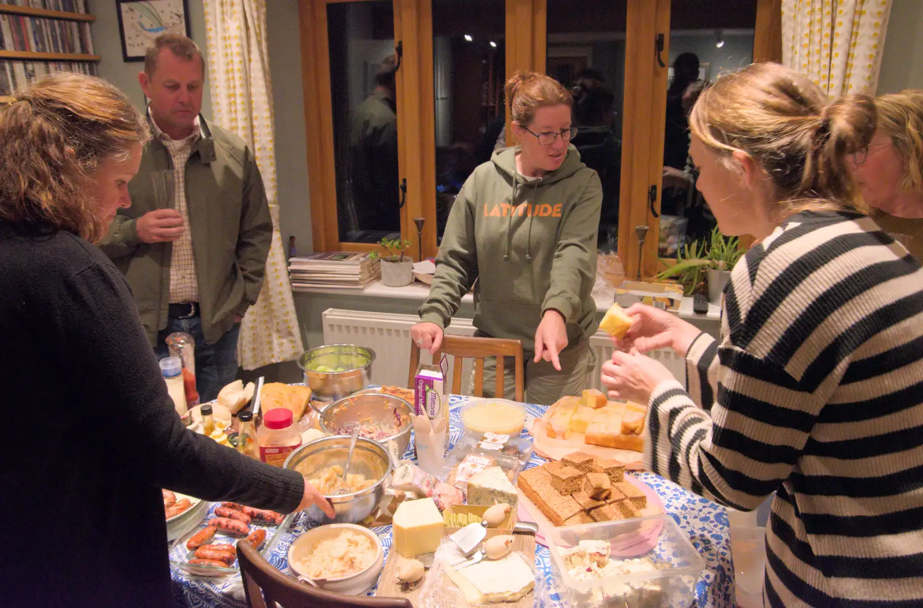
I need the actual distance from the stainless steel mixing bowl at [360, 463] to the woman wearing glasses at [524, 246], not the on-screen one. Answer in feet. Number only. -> 3
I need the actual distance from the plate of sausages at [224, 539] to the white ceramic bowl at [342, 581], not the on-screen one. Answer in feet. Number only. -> 1
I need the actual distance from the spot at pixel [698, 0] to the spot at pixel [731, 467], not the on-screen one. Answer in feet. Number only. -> 8
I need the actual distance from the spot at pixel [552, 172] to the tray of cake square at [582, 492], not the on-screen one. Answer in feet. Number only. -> 4
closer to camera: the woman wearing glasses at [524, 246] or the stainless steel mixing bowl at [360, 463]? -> stainless steel mixing bowl
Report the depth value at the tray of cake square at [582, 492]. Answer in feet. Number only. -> 6
